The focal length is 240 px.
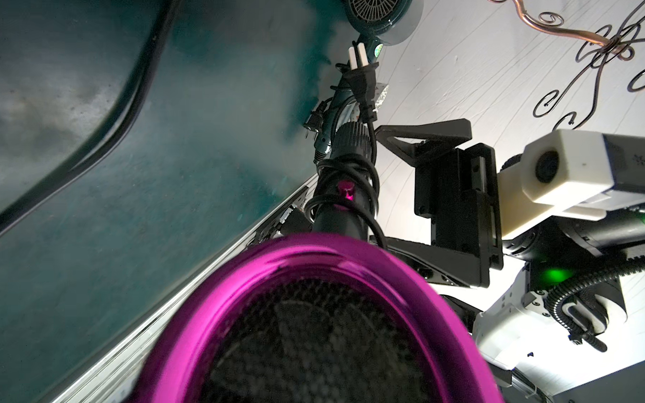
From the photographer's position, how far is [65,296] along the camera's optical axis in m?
0.14

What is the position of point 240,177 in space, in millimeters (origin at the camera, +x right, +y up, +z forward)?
(-92, 25, 263)

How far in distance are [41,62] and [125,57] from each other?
3.0 cm

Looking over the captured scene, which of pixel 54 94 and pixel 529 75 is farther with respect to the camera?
pixel 529 75

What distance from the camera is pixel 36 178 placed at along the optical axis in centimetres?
10.0

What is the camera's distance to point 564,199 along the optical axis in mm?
143

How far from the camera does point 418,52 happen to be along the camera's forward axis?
56.3cm

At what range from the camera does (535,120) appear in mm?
538

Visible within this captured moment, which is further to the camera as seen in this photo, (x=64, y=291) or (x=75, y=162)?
(x=64, y=291)

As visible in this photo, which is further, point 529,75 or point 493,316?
point 529,75

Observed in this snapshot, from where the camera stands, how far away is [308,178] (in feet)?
1.79

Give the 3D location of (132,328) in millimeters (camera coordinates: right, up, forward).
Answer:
(-187, -118, 233)

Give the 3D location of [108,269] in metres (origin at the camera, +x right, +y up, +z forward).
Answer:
(-0.151, -0.045, 0.165)

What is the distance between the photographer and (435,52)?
55.2cm

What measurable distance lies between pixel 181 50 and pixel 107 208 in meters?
0.10

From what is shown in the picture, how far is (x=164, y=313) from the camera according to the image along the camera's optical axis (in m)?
0.27

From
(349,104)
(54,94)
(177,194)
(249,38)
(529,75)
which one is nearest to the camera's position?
(54,94)

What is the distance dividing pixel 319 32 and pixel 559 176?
9.16 inches

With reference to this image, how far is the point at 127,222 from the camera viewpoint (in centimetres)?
15.7

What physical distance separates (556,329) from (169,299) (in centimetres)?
42.1

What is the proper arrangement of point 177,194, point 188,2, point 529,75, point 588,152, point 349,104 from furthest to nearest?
1. point 529,75
2. point 349,104
3. point 177,194
4. point 588,152
5. point 188,2

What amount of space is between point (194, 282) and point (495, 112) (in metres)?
0.68

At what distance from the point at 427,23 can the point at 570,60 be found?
280mm
